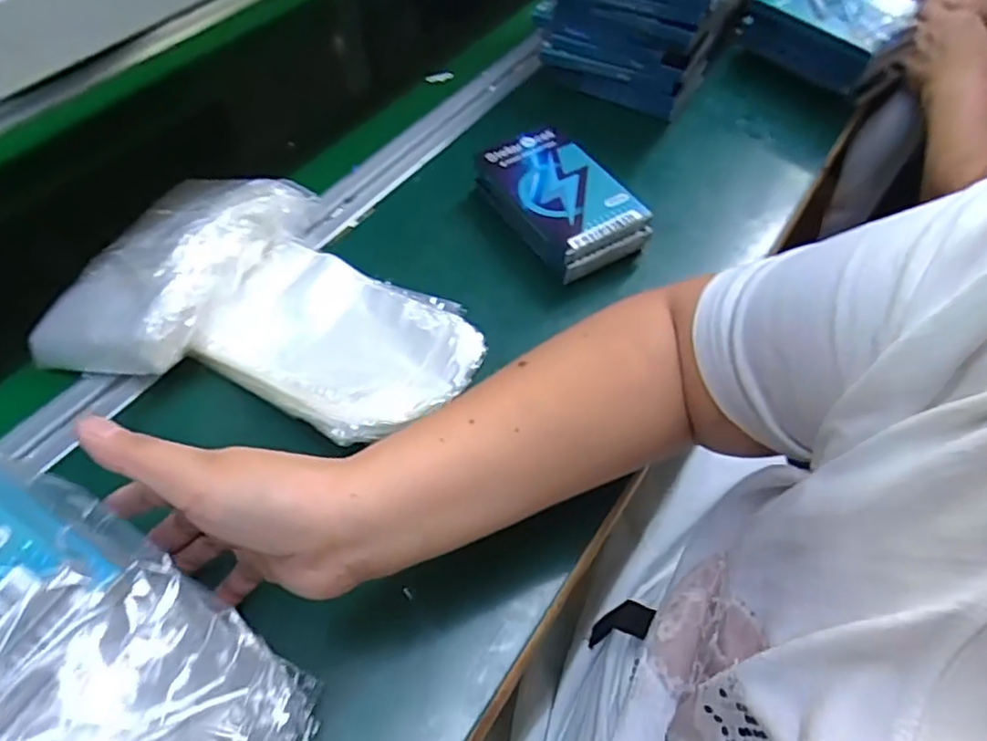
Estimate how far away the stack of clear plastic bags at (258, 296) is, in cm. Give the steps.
Opposite edges: (84, 268), (477, 370)
Physical size ≈ 27.4 cm
Size in the image = sqrt((477 - 84)^2 + (370 - 268)^2) = 406 px
Focal length ≈ 640 px
Depth = focal length * physical size / size in the image = 640 * 27.4 / 406 = 43.2 cm
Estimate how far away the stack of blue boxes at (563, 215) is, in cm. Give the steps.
Opposite edges: (508, 141), (618, 260)
Physical size ≈ 12.8 cm
Size in the image = sqrt((618 - 508)^2 + (260 - 141)^2) = 162 px
Depth = focal length * physical size / size in the image = 640 * 12.8 / 162 = 50.6 cm
